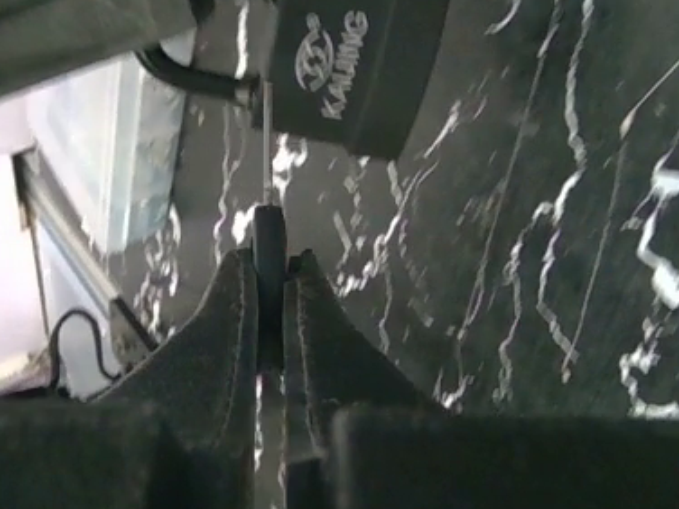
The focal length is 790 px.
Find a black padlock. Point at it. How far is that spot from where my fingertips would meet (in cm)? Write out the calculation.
Where the fingertips would meet: pixel (243, 258), depth ≈ 14.9 cm
Black padlock: pixel (360, 17), depth ≈ 21.9 cm
Forward = object depth − fingertip depth = 21.9 − 14.9 = 7.0 cm
Right of the fingertips ≈ 2.9 cm
Down from the fingertips ≈ -5.9 cm
Straight-line distance = √(forward² + right² + down²) = √(7.0² + 2.9² + (-5.9)²) = 9.6 cm
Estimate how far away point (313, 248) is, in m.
0.37
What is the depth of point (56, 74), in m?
0.23
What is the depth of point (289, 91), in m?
0.22
